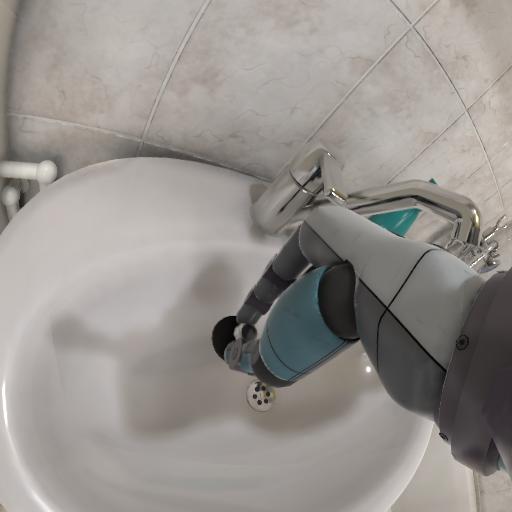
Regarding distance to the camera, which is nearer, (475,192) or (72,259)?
(72,259)

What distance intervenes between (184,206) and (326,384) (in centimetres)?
33.6

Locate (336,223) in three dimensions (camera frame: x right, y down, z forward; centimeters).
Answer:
(3.7, -1.5, 11.9)

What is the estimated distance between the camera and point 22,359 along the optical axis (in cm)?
11.9

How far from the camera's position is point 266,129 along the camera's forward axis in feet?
1.02

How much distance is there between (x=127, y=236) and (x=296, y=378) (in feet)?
0.59

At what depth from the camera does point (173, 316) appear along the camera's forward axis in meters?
0.28

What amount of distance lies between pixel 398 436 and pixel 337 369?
0.15 metres

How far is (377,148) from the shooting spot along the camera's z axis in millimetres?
364

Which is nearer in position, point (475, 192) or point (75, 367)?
point (75, 367)

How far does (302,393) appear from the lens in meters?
0.36

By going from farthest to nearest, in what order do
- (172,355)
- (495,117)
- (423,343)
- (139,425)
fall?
(495,117)
(172,355)
(139,425)
(423,343)

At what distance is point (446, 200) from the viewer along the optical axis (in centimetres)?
17.7

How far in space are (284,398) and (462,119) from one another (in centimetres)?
53.6

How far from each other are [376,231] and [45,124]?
1.171 ft

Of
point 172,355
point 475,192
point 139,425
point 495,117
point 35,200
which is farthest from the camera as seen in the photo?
point 475,192

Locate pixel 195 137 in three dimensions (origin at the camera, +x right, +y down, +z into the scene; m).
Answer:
(-0.075, -0.147, 0.303)

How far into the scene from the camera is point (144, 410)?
0.734ft

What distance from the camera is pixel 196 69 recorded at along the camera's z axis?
0.23 m

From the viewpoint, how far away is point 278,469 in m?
0.25

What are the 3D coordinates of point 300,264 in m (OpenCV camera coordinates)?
(0.030, 0.006, 0.178)

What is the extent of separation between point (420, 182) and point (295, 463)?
1.133ft
